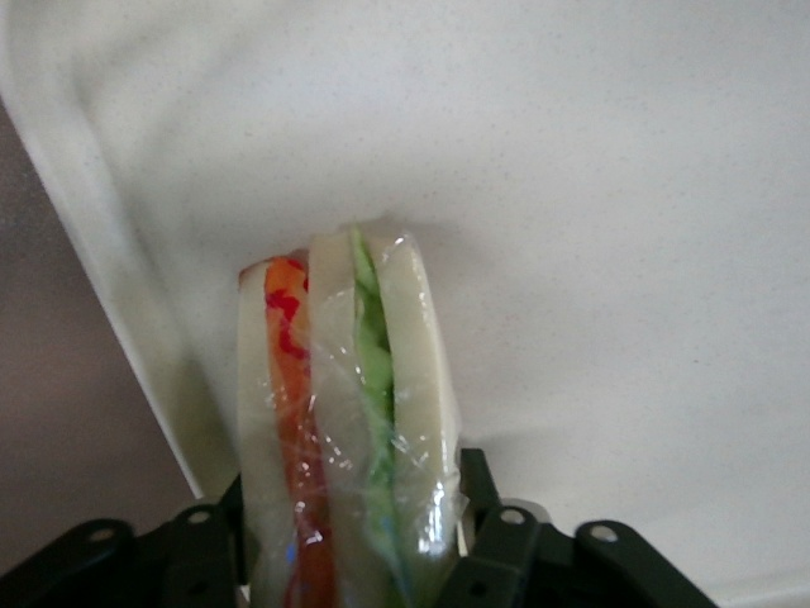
### How much should the hand move in the plane perpendicular to the gripper's axis to point right at the wrapped sandwich near (348,419)?
left 0.1 inches and up 1.5 inches

